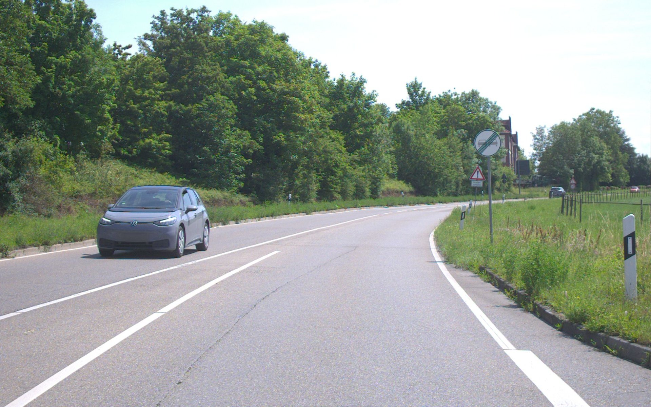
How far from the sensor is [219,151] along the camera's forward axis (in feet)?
216

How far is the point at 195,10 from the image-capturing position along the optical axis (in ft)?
233

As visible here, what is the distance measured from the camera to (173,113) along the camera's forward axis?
215ft

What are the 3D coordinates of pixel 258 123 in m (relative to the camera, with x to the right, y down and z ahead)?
(-4.09, -4.76, 73.19)

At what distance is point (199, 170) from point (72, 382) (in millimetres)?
61868

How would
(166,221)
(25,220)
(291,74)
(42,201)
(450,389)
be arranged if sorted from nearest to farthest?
(450,389) → (166,221) → (25,220) → (42,201) → (291,74)

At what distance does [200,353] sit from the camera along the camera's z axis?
10.7 meters

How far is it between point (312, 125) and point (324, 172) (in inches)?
147

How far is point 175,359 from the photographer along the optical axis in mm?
10415

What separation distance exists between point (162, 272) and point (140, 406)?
13.0 m

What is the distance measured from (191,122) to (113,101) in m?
14.1

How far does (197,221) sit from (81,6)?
109 feet

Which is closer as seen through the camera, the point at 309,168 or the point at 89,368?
the point at 89,368

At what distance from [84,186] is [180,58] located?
994 inches

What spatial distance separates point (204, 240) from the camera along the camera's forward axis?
86.5 ft

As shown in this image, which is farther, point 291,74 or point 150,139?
point 291,74

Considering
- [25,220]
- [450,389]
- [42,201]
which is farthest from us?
[42,201]

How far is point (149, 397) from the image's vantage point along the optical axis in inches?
335

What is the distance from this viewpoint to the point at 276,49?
77.6 metres

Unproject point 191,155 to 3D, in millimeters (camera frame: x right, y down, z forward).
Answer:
(-7811, -2580, 68825)

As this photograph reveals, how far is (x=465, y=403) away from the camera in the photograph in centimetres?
842

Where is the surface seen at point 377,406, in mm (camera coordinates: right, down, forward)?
(386, 1465, 8283)

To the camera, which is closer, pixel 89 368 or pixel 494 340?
pixel 89 368
